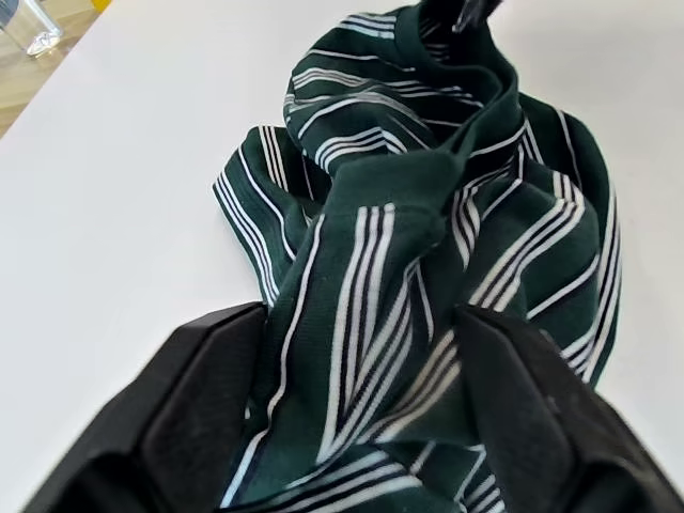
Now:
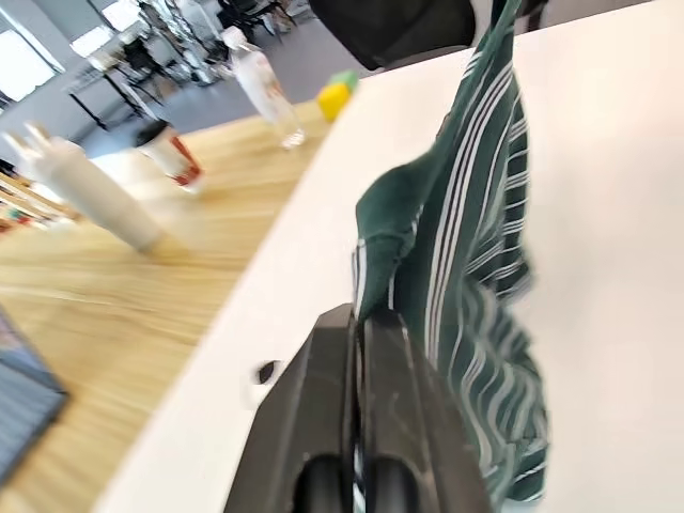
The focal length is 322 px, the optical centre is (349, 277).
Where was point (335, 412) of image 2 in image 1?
on the gripper
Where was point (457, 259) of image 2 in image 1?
moved
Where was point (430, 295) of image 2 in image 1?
moved
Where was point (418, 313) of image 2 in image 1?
on the gripper
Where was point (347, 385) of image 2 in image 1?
on the gripper
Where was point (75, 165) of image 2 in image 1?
out of view
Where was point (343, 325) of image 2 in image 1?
on the gripper
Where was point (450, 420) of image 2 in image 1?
on the gripper
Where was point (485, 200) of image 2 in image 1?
moved
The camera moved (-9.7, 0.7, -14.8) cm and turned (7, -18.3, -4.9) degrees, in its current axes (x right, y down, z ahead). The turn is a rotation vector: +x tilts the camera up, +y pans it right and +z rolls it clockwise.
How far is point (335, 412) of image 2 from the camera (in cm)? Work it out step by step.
Match in image 1: it moves with the camera, so can't triangulate
Depth by eye ≈ 5.8 cm
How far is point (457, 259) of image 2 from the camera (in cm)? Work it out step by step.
Match in image 1: it moved, so can't triangulate
Depth by eye ≈ 12.2 cm
